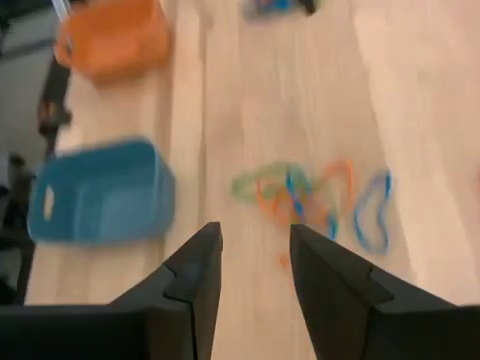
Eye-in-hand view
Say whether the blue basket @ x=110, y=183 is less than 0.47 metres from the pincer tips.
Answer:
yep
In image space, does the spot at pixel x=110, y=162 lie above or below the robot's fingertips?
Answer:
above
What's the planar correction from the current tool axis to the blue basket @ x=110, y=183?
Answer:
0.155 metres left / 0.087 metres down
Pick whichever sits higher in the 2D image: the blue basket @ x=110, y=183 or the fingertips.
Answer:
the blue basket @ x=110, y=183
